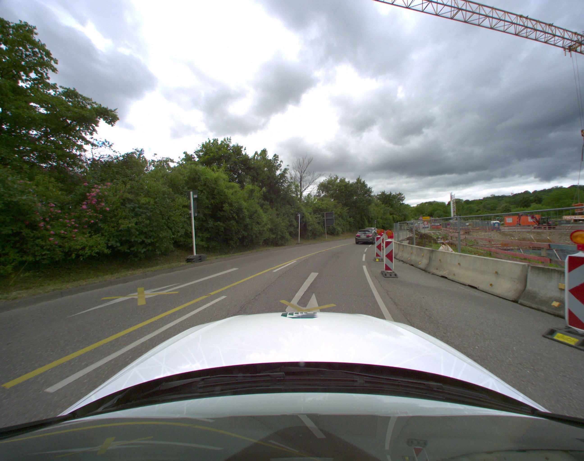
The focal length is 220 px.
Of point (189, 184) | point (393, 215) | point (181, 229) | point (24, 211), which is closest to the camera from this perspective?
point (24, 211)

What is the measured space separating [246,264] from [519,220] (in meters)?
8.80

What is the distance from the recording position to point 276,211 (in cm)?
1836

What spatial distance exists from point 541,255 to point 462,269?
12.0 feet

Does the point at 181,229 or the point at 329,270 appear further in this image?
the point at 181,229

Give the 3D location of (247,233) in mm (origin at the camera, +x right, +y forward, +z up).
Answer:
(-3104, 14065, -257)

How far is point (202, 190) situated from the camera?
462 inches

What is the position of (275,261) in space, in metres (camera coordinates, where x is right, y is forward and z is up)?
(-0.97, 10.37, -1.50)

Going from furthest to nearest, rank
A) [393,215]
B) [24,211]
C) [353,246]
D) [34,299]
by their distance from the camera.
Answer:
[393,215] → [353,246] → [24,211] → [34,299]

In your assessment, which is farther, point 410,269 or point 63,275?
point 410,269

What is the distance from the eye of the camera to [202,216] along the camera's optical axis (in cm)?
1174

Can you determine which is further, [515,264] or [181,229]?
[181,229]

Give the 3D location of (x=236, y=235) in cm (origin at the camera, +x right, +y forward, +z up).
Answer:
(-374, 1377, -37)

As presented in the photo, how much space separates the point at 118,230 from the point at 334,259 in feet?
29.1

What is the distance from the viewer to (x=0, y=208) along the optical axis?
5.02m

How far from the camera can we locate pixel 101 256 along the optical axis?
8.20 metres

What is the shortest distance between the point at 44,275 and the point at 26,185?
2.61m

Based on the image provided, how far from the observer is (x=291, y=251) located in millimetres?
14720

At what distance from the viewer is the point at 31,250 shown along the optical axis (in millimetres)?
5895

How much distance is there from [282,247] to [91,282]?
38.2ft

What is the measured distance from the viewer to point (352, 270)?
27.5ft

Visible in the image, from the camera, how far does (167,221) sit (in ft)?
28.7

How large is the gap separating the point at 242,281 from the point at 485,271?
657cm
